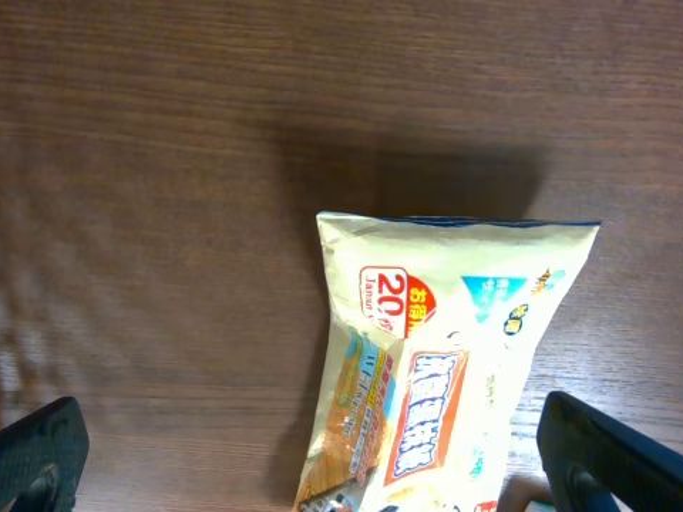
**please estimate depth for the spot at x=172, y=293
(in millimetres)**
255 millimetres.

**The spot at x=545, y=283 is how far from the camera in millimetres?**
222 millimetres.

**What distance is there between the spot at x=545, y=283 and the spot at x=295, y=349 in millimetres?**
138 millimetres.

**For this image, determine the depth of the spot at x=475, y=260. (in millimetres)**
206 millimetres.

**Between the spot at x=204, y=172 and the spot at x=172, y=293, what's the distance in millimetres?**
71 millimetres.

